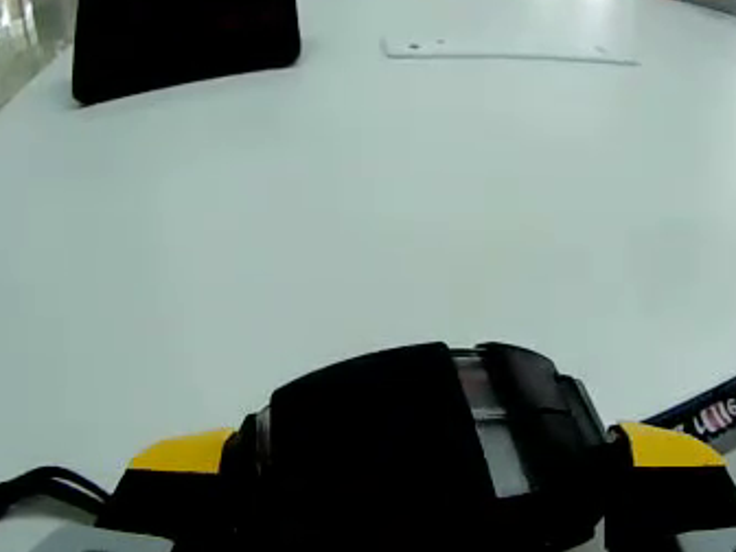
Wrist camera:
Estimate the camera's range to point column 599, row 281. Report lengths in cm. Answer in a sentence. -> In camera coordinates, point column 599, row 281 has a depth of 21.1 cm.
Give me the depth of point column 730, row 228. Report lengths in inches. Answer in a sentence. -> Looking through the camera, point column 730, row 228 is about 9.3 in away.
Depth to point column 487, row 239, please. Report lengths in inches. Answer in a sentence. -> The estimated depth of point column 487, row 239 from the camera is 9.3 in.
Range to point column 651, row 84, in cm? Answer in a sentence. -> Seen from the camera, point column 651, row 84 lies at a depth of 40.5 cm.
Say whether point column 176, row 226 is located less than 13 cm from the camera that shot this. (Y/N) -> N.
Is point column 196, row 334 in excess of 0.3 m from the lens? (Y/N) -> N.
